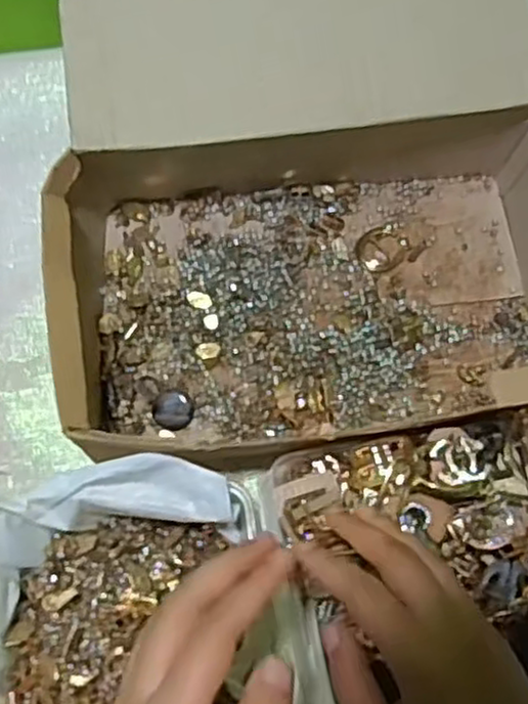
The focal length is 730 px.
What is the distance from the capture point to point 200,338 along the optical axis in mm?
526

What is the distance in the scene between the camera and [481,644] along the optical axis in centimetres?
31.2

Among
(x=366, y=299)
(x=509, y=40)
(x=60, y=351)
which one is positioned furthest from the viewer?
(x=366, y=299)

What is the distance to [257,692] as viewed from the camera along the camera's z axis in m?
0.263

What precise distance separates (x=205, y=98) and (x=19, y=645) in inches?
13.88

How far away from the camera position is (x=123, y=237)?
0.551m

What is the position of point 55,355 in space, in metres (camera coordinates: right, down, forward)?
(-0.119, 0.001, 0.422)

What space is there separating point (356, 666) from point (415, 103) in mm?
339

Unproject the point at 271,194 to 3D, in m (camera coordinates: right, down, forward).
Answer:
(0.006, -0.124, 0.565)

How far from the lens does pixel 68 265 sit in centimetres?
44.5

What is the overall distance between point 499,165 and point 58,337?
1.185 ft

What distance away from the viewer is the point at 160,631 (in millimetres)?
281

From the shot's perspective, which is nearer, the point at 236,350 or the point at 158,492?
the point at 158,492

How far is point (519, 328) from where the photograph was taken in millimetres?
534

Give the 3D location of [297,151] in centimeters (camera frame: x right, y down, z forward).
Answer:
(2.4, -14.2, 50.7)

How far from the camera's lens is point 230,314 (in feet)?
1.742

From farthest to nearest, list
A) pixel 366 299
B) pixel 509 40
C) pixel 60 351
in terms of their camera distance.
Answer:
1. pixel 366 299
2. pixel 509 40
3. pixel 60 351

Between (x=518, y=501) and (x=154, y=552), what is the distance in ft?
0.721

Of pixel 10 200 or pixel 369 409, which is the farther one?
pixel 10 200

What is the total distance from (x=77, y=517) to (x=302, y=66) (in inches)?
12.70

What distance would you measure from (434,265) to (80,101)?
0.918ft

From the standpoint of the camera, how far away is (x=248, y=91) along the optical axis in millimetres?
476
